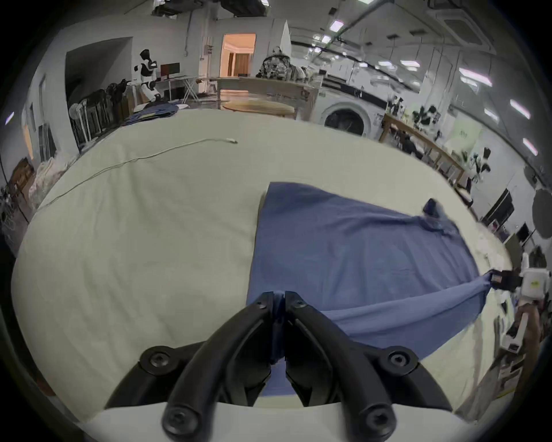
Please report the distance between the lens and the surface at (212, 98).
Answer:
142.2 in
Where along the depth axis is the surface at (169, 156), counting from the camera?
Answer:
12.8 in
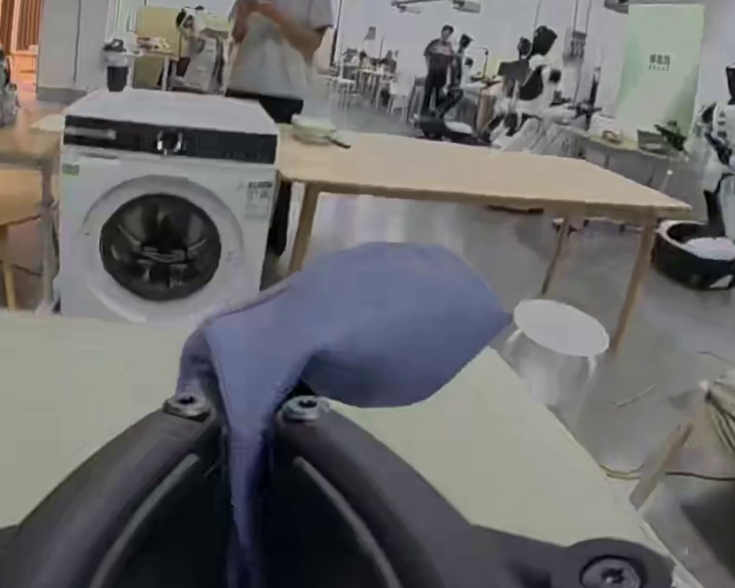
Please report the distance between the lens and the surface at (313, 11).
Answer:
73.3 in
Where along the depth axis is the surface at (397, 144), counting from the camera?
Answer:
78.9 in
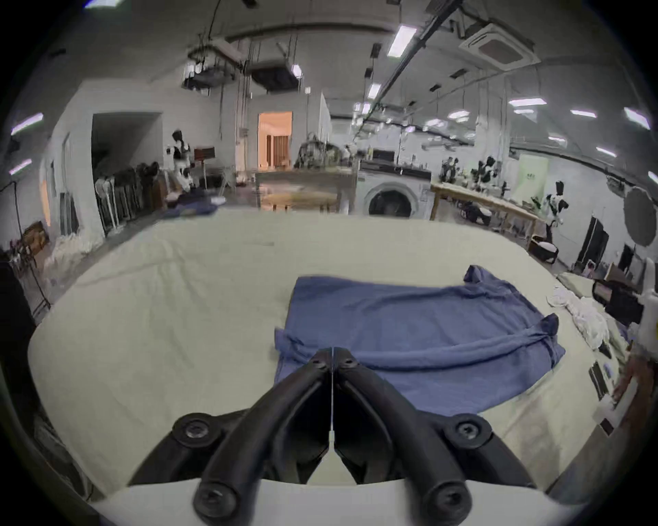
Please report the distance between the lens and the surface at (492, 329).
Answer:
12.6 in
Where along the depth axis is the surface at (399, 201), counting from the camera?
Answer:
56.3 in
